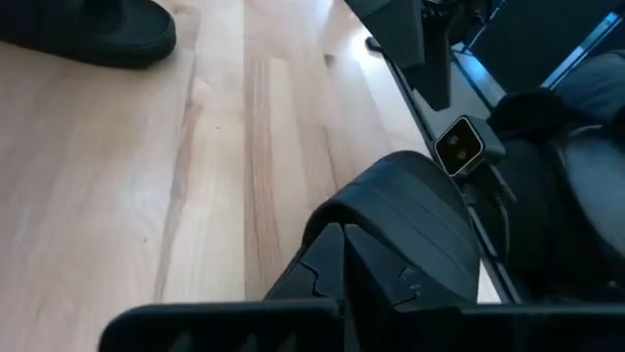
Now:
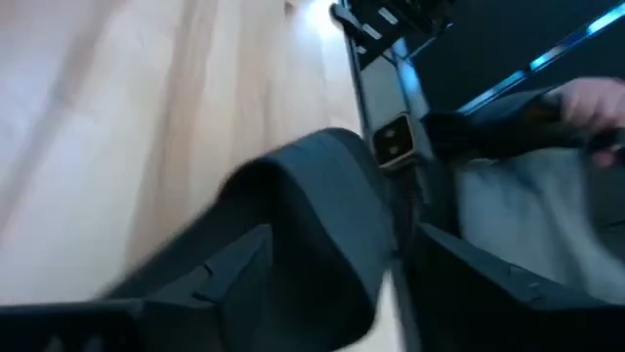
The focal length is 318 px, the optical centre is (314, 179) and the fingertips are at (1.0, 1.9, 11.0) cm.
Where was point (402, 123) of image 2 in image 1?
[464, 126]
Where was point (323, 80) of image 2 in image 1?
[377, 112]
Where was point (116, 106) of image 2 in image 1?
[213, 188]
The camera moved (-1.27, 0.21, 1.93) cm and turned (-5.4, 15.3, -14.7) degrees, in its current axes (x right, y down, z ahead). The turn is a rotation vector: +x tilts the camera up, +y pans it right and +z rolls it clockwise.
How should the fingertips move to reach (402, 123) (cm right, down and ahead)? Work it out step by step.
In image 1: (464, 126)
Lens distortion: small
With the camera's turn undone = (464, 126) rotated by (5.4, -15.3, 14.7) degrees = (383, 128)
Parallax in x = 383 - 402 = -19 px
Pixels from centre = 383 - 314 = 69 px
Depth = (focal length * move right - pixels from centre * move ahead) / parallax = (318 * (-1.27) - 69 * 1.93) / (-19) = (-403.86 - 133.17) / (-19) = -537.03 / (-19) = 28.3 cm
Right of the camera = (x - centre x) * depth / focal length = (402 - 314) * 28.3 / 318 = 7.8 cm
Down from the camera = (y - centre y) * depth / focal length = (123 - 179) * 28.3 / 318 = -5.0 cm
Offset = (right, down, depth) - fingertips = (7.8, -5.0, 28.3) - (1.0, 1.9, 11.0) = (6.8, -6.9, 17.3) cm
Between the fingers? no
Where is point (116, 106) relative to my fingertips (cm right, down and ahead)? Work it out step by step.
In image 1: (213, 188)
Lens distortion: small, but the parallax is too slight for a reliable depth
Depth by eye ~ 16.7 cm
Right of the camera ~ -10.6 cm
Down from the camera ~ -3.9 cm
Offset = (right, down, depth) - fingertips = (-10.6, -3.9, 16.7) - (1.0, 1.9, 11.0) = (-11.6, -5.8, 5.7) cm
Between the fingers? no
